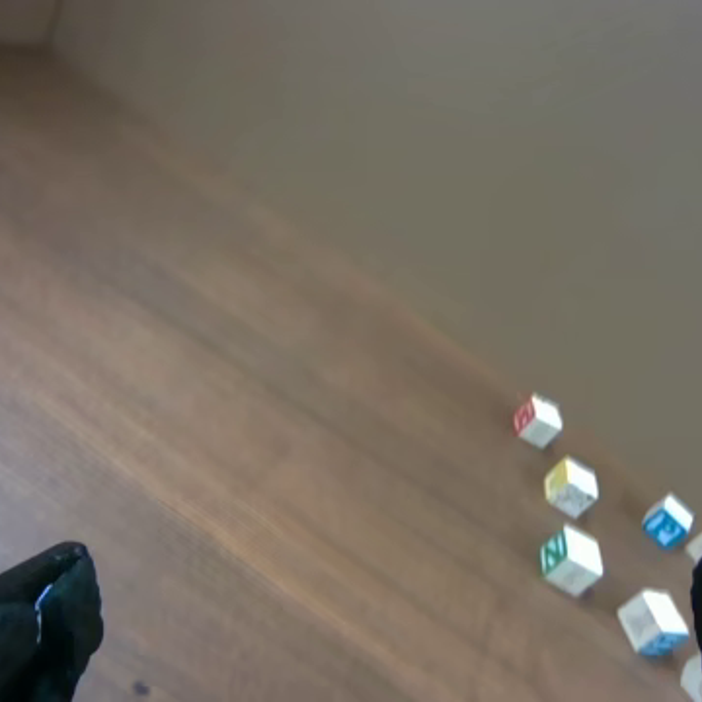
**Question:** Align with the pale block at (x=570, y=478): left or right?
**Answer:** right

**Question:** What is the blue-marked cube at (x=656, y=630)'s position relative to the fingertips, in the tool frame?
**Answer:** right by 167 millimeters / down by 288 millimeters / forward by 232 millimeters

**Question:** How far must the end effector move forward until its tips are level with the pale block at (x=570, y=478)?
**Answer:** 346 millimeters

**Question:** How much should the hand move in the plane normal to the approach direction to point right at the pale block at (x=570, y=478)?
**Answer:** right by 128 millimeters / down by 246 millimeters

